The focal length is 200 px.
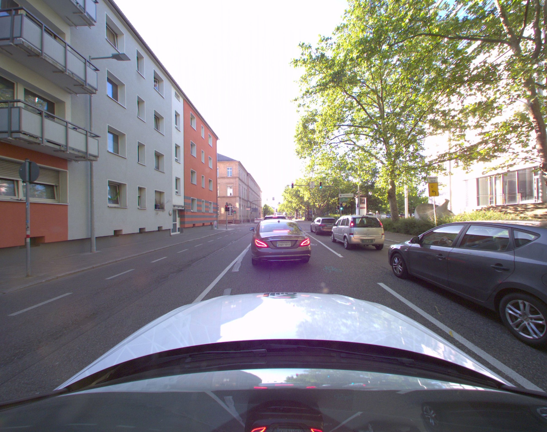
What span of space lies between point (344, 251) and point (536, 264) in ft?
21.3

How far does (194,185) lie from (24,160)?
13.8m

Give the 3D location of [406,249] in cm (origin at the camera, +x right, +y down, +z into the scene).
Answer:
(305, 80, 482)

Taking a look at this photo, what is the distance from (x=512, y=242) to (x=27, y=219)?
12275 mm

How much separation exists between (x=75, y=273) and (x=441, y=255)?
955 cm

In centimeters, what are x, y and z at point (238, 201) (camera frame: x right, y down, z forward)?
(-839, -286, 4472)

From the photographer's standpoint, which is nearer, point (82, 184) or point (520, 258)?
point (520, 258)

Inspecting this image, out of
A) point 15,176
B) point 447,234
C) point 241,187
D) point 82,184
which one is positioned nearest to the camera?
point 447,234

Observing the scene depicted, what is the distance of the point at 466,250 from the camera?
3317mm

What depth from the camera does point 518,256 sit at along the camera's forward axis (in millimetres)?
2586

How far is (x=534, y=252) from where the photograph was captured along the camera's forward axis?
244 cm

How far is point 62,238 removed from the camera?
26.3 feet

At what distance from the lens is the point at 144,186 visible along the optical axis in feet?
42.4

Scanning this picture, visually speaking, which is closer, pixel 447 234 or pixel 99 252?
pixel 447 234

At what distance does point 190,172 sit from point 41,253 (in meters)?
13.2

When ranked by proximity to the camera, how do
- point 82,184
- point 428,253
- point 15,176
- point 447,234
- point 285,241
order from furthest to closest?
point 82,184
point 15,176
point 285,241
point 428,253
point 447,234

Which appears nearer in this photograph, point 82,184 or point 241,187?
point 82,184

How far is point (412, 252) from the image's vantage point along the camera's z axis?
460 cm

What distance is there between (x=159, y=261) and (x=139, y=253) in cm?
255

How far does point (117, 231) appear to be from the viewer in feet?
36.2

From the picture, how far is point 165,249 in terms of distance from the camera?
34.5 feet

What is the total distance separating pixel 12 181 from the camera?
6.91 m

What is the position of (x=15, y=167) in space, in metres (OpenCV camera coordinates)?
(-8.77, -1.55, 6.85)
